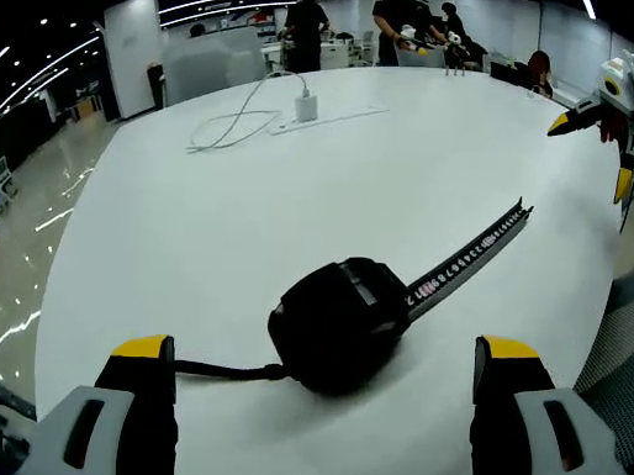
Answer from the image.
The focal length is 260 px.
Behind the tape measure at (347, 326), at a greater camera distance, sits the strap at (222, 371), by 48 mm.
From the lens, the spot at pixel (460, 331) is about 191 mm away.
The spot at pixel (385, 46) sits 1192 mm from the camera.
Between the spot at pixel (328, 62) and the spot at pixel (416, 190), the nearer to the camera turns out to be the spot at pixel (416, 190).
The distance separating the tape measure at (347, 326) and the strap at (222, 371) is roughly 113 mm.
From the lens, the spot at pixel (415, 225) is about 285 mm away.
The estimated depth of the spot at pixel (514, 37) from the camera is 2861 mm.
The distance between the lens and the spot at pixel (502, 302) is 202 mm.
